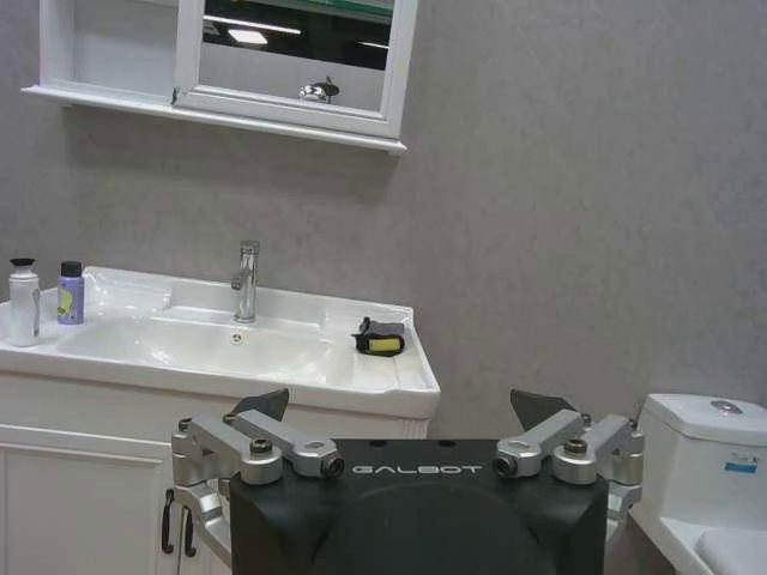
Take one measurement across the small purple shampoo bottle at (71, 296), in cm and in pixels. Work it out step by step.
Physical size ≈ 12.7 cm
Opposite edges: (71, 261), (71, 324)
Apparent size = 324 − 261 = 63 px
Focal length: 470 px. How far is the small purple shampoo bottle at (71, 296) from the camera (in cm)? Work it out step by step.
Distance from the camera = focal length × physical size / apparent size = 470 × 12.7 / 63 = 94.7 cm
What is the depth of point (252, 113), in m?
0.983
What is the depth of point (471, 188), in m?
1.149
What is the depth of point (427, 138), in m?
1.118
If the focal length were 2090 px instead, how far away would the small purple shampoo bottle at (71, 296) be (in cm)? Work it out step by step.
Distance from the camera = focal length × physical size / apparent size = 2090 × 12.7 / 63 = 421.3 cm
